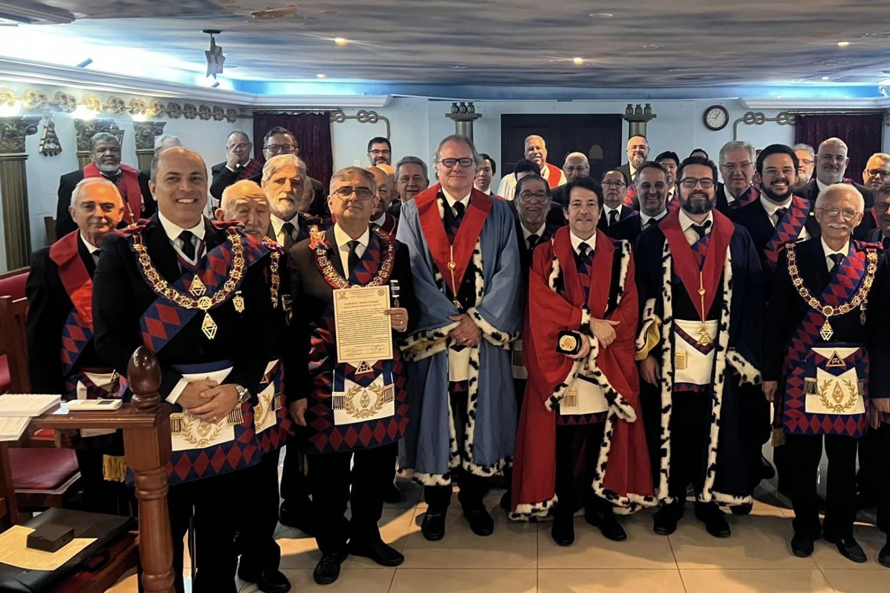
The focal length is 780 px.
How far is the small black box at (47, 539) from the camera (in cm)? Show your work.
Edges: (28, 534), (71, 540)
Physical size ≈ 11.7 cm
Size in pixels = √((71 - 28)² + (540 - 534)²) = 43 px
Depth = focal length × physical size / size in pixels = 780 × 11.7 / 43 = 212.2 cm
